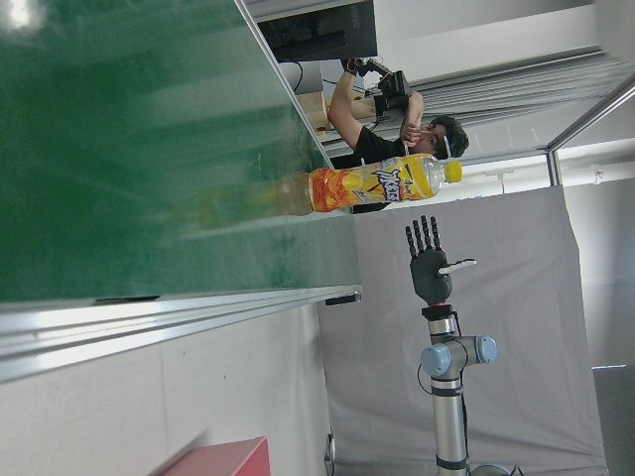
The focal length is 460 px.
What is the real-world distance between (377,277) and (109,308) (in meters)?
1.561

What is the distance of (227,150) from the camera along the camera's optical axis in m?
0.314

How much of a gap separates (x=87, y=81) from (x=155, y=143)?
0.046 metres

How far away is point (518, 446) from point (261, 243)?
158.1 cm

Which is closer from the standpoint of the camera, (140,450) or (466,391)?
(140,450)

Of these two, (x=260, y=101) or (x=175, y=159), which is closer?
(x=175, y=159)

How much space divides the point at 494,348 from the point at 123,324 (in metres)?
1.222

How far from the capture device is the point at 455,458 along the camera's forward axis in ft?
3.820

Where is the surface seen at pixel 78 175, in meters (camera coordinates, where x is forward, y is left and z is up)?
(0.155, 0.082, 0.021)

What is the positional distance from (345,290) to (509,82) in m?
2.270

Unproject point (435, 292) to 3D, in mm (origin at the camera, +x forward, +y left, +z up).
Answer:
(1334, -338, -159)

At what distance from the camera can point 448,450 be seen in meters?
1.169

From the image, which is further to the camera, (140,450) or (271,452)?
(271,452)

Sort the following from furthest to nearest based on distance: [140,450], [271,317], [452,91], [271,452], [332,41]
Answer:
[452,91] > [332,41] > [271,317] > [271,452] > [140,450]

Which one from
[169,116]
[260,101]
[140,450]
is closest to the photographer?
[169,116]

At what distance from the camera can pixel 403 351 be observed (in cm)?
166.4

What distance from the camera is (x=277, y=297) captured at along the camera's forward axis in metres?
0.406

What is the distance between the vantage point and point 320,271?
68.2 cm

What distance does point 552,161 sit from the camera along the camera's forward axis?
1641mm

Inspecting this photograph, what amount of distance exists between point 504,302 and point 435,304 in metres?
0.439

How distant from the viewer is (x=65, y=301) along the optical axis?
0.478ft

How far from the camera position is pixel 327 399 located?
1.708 m

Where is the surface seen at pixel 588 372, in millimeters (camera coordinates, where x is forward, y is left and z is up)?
(1559, -922, -461)
